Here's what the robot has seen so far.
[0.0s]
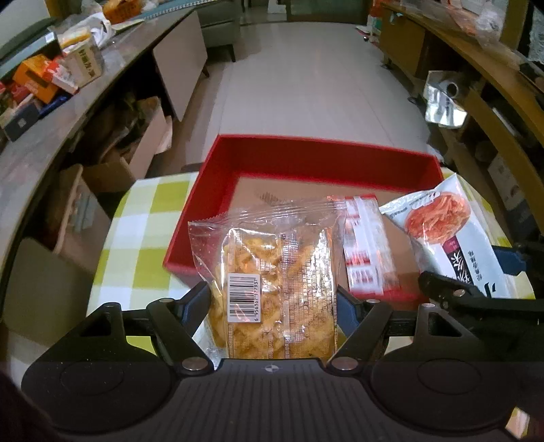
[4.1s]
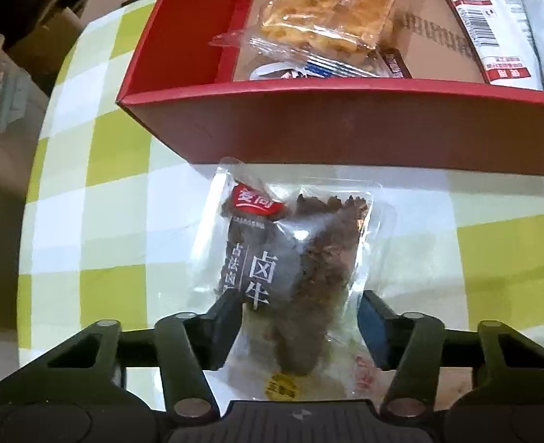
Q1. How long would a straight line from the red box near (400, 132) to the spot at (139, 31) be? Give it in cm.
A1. Around 22.9 centimetres, point to point.

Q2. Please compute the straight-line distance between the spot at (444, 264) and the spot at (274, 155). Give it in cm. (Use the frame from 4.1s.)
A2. Looks like 9.7 centimetres.

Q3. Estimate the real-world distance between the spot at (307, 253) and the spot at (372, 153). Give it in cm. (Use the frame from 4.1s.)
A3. I'd say 5.4 centimetres.

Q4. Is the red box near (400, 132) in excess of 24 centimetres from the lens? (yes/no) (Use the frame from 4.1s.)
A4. no

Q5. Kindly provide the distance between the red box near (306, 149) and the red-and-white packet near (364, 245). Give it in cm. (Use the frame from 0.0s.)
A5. Best guess: 13.2 centimetres.

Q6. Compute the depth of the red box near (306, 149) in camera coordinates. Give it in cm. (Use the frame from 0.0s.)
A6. Approximately 29.6 centimetres.

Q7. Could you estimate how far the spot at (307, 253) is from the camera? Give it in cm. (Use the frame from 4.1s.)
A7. I'd say 15.4 centimetres.

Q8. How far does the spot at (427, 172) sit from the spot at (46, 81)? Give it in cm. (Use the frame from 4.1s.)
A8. Just about 54.1 centimetres.

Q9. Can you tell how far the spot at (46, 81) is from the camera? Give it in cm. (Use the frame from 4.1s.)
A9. Around 44.6 centimetres.

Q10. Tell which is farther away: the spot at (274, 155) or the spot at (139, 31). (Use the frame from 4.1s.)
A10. My answer is the spot at (139, 31).

